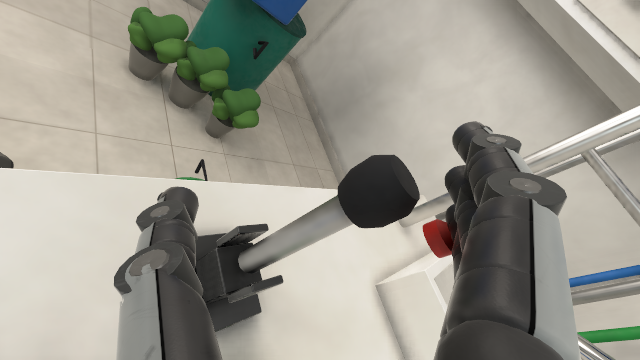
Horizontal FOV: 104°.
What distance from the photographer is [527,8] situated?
1639mm

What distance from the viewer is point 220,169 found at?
5.114 ft

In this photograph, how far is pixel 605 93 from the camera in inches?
55.76

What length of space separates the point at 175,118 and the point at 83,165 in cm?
55.7

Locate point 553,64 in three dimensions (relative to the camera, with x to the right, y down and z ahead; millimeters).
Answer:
(1518, -751, 1641)

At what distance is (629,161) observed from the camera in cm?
141.5

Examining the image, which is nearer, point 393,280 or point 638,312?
point 393,280

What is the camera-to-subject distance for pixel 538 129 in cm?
166.6

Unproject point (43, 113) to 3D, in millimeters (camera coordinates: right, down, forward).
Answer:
(-1135, -273, 1036)

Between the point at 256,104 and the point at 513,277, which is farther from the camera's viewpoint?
the point at 256,104

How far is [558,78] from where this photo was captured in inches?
63.83

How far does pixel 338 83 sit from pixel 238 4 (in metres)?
1.436

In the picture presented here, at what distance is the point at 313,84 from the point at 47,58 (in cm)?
219.7

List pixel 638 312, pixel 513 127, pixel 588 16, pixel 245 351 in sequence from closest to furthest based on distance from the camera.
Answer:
pixel 245 351 < pixel 638 312 < pixel 588 16 < pixel 513 127

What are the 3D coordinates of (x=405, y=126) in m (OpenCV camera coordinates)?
(0.752, -0.471, 2.220)

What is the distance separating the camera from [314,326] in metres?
0.355

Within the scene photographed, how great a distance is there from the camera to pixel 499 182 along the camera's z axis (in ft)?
0.234

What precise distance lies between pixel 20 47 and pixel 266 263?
1653 millimetres

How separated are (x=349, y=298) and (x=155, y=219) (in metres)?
0.397

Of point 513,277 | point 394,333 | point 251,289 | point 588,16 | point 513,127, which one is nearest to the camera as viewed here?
point 513,277

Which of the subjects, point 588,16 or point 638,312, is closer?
point 638,312

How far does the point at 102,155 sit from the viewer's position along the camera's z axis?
3.673 feet

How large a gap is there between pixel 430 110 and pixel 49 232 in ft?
7.527
